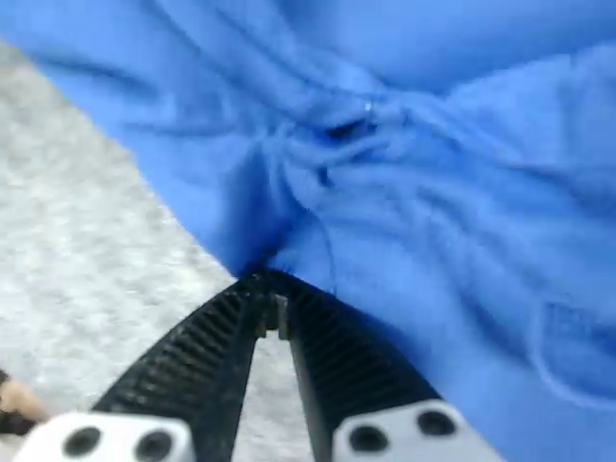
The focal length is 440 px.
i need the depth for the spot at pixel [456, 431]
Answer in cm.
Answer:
About 7.5 cm from the camera.
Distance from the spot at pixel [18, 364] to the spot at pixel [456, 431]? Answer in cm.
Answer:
Looks like 17.2 cm.
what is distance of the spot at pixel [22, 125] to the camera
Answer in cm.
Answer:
It's roughly 11.0 cm from the lens.
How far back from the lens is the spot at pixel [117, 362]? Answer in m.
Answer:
It's about 0.160 m away.
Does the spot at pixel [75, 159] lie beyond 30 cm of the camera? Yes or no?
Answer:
No
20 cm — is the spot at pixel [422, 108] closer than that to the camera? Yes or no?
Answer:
Yes
